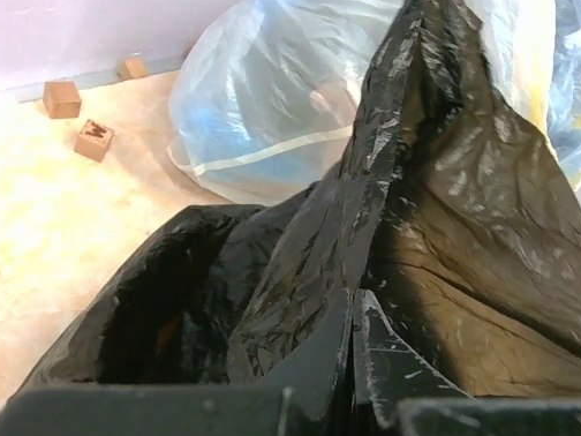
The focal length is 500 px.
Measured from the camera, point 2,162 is 564 millimeters away.
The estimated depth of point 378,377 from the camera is 80 millimeters.
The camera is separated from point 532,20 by 405 millimeters.
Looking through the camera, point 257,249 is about 319 millimeters away.
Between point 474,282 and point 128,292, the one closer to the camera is point 474,282.
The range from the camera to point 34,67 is 627 millimeters.
